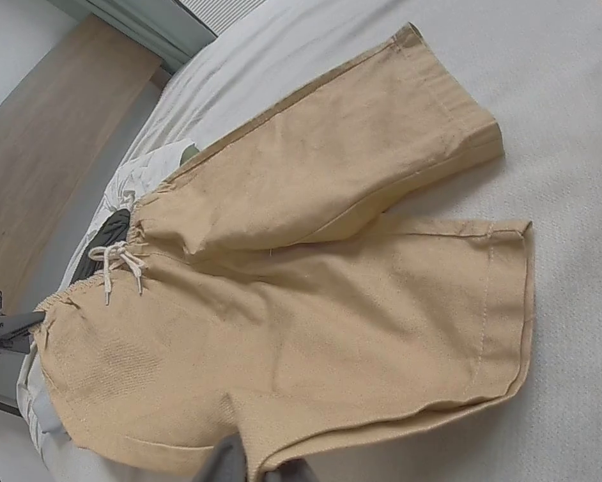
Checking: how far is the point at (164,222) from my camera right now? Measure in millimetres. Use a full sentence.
The camera is separated from the point at (164,222) by 365 millimeters.
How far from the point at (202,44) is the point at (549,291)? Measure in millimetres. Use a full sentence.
The straight-line distance between the point at (549,291) and the point at (202,44) is 1470 millimeters.
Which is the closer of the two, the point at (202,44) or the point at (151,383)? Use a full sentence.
Of the point at (202,44) and the point at (151,383), the shallower in depth is the point at (151,383).
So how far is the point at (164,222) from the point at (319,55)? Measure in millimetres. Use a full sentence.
A string stretched from the point at (164,222) to the point at (319,55) would measure 322 millimeters.
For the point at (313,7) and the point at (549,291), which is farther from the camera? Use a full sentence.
Of the point at (313,7) and the point at (549,291), the one with the larger depth is the point at (313,7).
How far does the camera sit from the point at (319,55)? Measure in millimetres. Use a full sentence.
Relative to the camera, the point at (319,55) sits at a depth of 452 millimeters.
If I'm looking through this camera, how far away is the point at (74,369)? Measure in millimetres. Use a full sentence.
In camera coordinates, the point at (74,369) has a depth of 259 millimeters.
